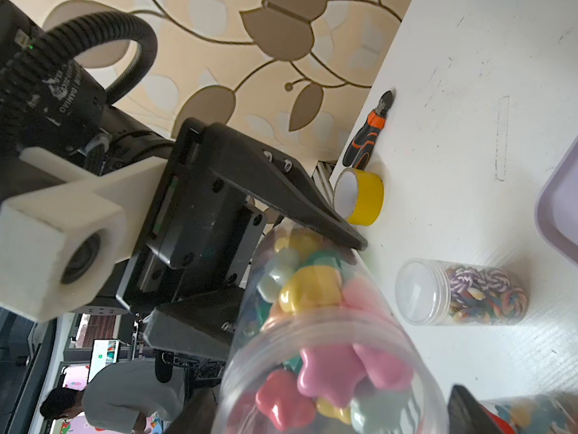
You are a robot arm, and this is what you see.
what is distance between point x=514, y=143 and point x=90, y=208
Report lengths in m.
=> About 0.375 m.
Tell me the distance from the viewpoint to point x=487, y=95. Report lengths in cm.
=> About 36.9 cm.
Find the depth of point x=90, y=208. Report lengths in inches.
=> About 4.4 in.
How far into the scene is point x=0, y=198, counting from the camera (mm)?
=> About 99 mm.
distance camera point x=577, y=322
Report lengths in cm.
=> About 25.8 cm.
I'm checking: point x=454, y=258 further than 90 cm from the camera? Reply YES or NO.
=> NO.
